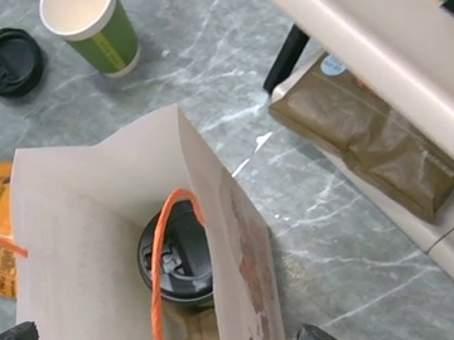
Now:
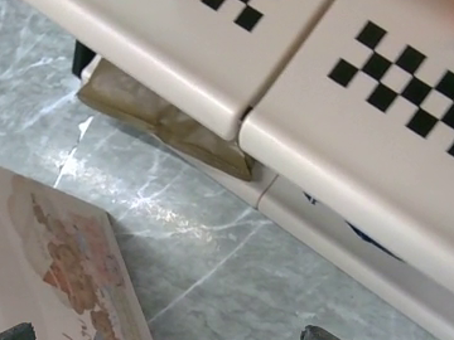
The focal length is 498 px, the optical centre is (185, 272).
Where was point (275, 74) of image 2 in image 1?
out of view
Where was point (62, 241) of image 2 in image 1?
[245, 240]
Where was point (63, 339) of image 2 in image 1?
[248, 332]
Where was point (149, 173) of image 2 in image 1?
[319, 196]
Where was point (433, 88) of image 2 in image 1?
out of view
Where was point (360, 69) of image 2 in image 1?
out of view
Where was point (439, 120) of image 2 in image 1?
out of view
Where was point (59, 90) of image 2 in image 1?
[244, 101]
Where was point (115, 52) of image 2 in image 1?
[368, 66]
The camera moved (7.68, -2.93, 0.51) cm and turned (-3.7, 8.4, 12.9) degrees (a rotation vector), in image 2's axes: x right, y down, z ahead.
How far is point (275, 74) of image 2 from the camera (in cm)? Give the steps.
In image 1: out of view, so can't triangulate
Depth ≈ 27.2 cm
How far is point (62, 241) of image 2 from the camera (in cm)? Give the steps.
In image 1: (245, 240)
Lens distortion: small
With the camera's turn undone = (245, 240) rotated by (3.7, -8.4, -12.9) degrees = (160, 204)
Disparity in x = 160 − 62 = 98 px
Pixels from centre = 160 − 185 = -25 px
Depth = (focal length × move right − pixels from centre × move ahead) / disparity = (498 × 7.68 − (-25) × 0.51) / 98 = (3824.64 − (-12.75)) / 98 = 3837.39 / 98 = 39.2 cm
